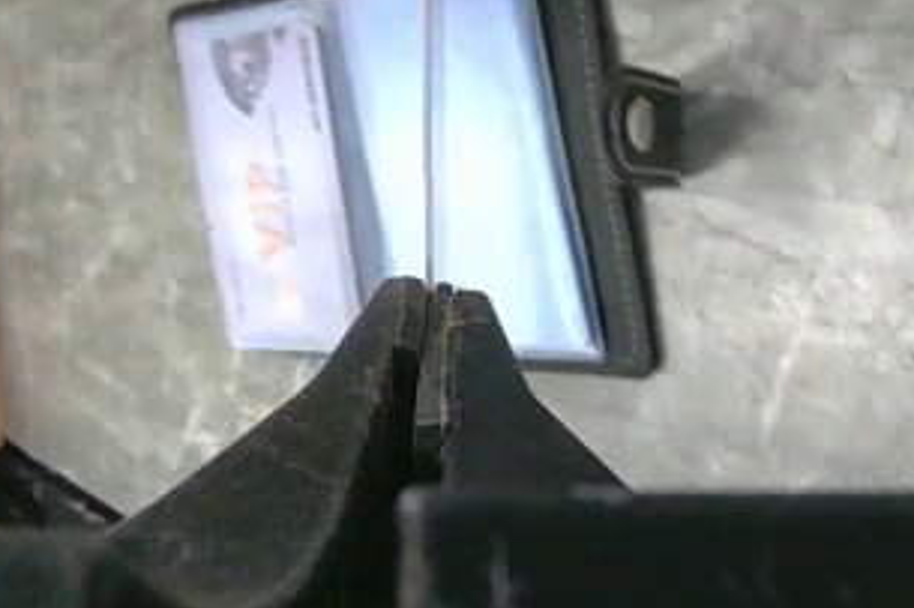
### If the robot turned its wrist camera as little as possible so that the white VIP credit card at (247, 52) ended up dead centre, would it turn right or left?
Left

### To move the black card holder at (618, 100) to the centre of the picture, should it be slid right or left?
Left

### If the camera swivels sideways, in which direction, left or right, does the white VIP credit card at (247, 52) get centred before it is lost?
Left

